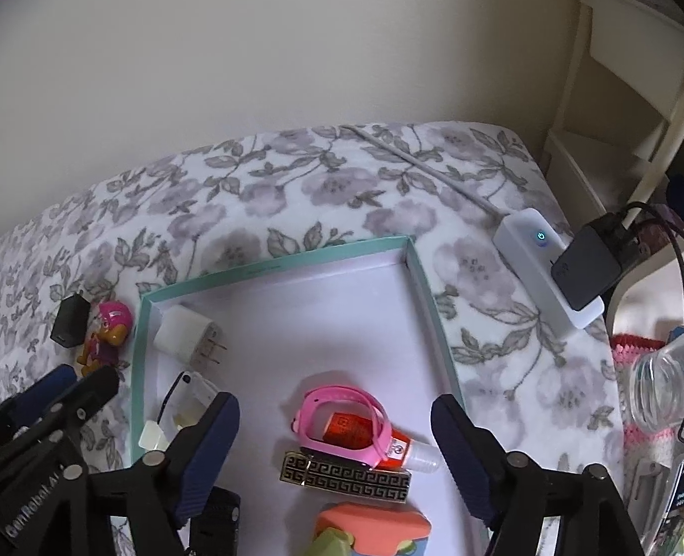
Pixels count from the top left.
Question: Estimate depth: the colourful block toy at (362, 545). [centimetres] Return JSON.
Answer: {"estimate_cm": 12.7}

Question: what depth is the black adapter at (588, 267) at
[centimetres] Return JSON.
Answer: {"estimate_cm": 16.1}

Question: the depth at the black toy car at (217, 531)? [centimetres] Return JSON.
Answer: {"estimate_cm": 13.0}

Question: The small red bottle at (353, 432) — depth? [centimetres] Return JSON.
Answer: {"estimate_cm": 16.7}

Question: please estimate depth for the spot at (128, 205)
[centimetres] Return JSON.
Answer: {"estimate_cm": 35.3}

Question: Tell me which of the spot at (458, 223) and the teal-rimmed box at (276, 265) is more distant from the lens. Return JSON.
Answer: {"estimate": "spot at (458, 223)"}

